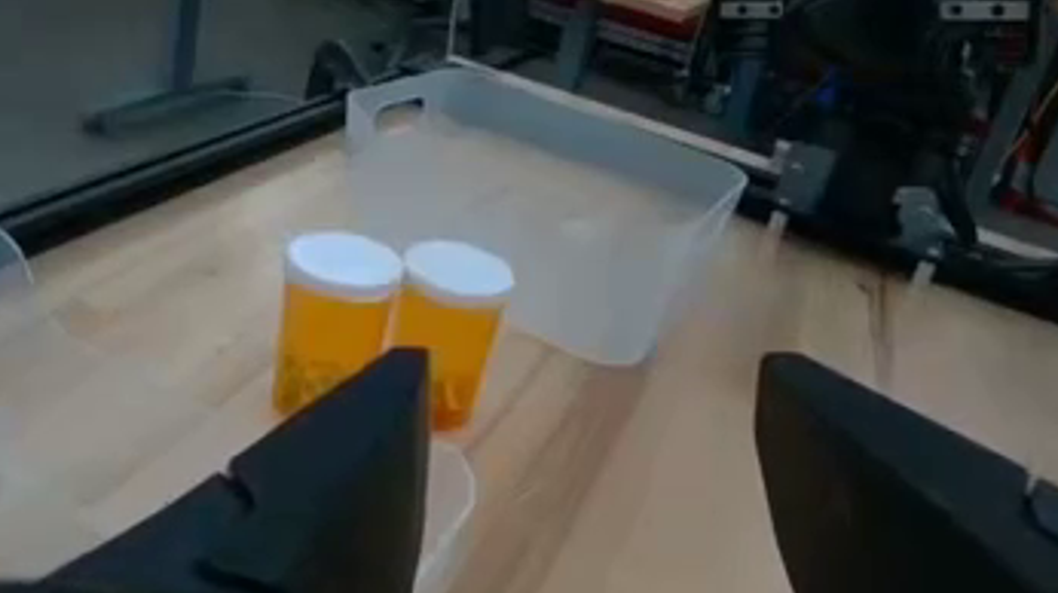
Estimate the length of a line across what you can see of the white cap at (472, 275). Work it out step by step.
True span ≈ 4.3 cm
Edges: (408, 275), (512, 275)
Span in the image = 512 - 408 = 104 px
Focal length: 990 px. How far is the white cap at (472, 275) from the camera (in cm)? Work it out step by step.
Distance = focal length · true span / span in the image = 990 · 4.3 / 104 = 40.9 cm
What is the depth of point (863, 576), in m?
0.081
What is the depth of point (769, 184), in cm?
78.2
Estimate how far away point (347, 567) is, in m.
0.073
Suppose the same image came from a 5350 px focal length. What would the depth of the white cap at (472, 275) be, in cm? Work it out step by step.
Distance = focal length · true span / span in the image = 5350 · 4.3 / 104 = 221.2 cm
